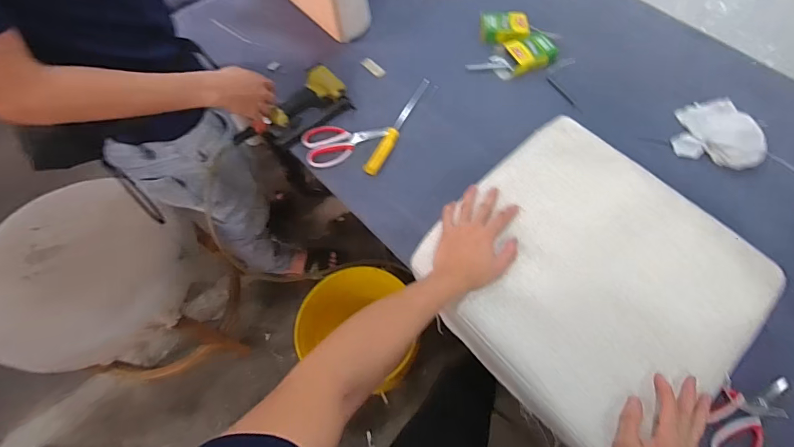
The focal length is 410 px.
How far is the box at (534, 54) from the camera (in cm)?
99.6
